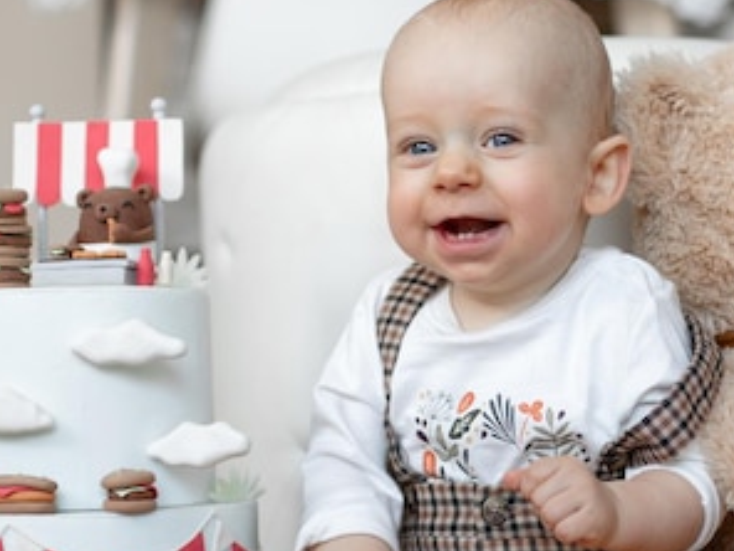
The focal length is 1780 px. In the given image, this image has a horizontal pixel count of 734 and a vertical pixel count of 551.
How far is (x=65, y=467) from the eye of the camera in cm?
115

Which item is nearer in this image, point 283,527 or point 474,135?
point 474,135

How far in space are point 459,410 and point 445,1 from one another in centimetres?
27

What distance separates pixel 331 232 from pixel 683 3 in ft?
3.34

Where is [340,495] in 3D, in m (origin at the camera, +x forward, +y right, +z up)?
(1.20, -0.02, -0.15)

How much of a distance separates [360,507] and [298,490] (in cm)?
28

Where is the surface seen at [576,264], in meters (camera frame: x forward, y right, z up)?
(1.21, 0.14, 0.01)

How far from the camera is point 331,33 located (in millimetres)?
2292

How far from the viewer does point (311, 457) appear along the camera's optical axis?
1234 mm

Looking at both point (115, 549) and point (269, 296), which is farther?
point (269, 296)

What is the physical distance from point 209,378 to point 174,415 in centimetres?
4

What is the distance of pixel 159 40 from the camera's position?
2.62m

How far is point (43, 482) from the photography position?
3.70 feet

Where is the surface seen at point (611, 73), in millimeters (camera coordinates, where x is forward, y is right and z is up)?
(1231, 169, 140)

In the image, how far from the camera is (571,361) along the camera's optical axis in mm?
1165

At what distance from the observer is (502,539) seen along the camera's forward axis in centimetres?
116

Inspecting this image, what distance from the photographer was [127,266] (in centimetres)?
118

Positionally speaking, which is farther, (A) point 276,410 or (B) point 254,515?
(A) point 276,410

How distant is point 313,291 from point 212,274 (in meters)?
0.18

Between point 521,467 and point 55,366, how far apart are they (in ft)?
1.00

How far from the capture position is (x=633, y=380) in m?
1.15
